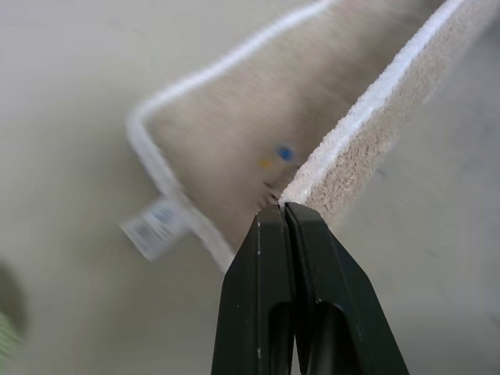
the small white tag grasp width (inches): 1.3
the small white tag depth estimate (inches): 7.0
